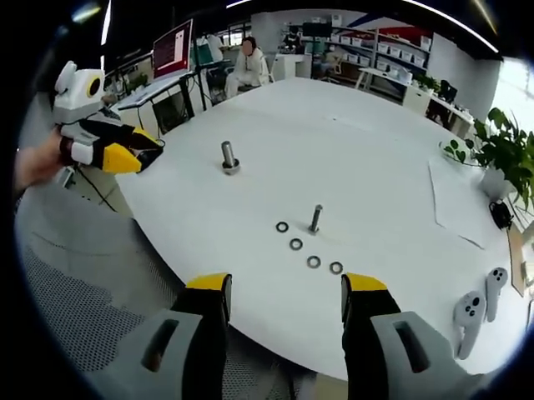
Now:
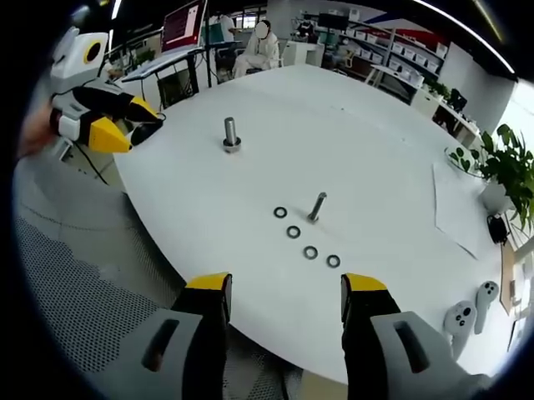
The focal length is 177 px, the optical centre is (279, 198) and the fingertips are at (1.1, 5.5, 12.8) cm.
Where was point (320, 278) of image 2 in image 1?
[323, 285]
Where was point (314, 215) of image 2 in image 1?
[313, 226]
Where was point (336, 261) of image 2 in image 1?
[339, 267]
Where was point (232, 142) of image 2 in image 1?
[231, 164]
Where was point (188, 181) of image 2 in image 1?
[193, 204]
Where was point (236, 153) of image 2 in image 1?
[236, 175]
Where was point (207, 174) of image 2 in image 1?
[210, 196]
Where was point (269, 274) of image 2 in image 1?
[275, 285]
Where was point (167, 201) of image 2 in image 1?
[174, 223]
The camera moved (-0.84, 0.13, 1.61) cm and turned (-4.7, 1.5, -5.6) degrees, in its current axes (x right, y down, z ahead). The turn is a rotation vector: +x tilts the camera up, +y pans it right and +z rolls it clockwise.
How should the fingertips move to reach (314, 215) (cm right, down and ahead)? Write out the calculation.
In image 1: (313, 226)
Lens distortion: small
Corrected for the turn = (313, 226) rotated by (4.7, -1.5, 5.6) degrees = (306, 214)
Disparity in x = 306 - 314 = -8 px, too small to triangulate
Depth by eye ≈ 23.5 cm
Right of the camera = (x - centre x) * depth / focal length = (314 - 279) * 23.5 / 177 = 4.6 cm
Down from the camera = (y - centre y) * depth / focal length = (215 - 198) * 23.5 / 177 = 2.3 cm
Offset = (right, down, depth) - fingertips = (4.6, 2.3, 23.5) - (1.1, 5.5, 12.8) = (3.5, -3.2, 10.7) cm
If I closed now, would that point be between the fingertips? no
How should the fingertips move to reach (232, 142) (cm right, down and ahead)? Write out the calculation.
In image 1: (231, 164)
Lens distortion: small
Corrected for the turn = (231, 164) rotated by (4.7, -1.5, 5.6) degrees = (229, 143)
Disparity in x = 229 - 232 = -3 px, too small to triangulate
Depth by eye ≈ 31.4 cm
Right of the camera ≈ -8.9 cm
Down from the camera ≈ -10.6 cm
Offset = (right, down, depth) - fingertips = (-8.9, -10.6, 31.4) - (1.1, 5.5, 12.8) = (-10.0, -16.1, 18.6) cm
If I closed now, would that point be between the fingertips? no
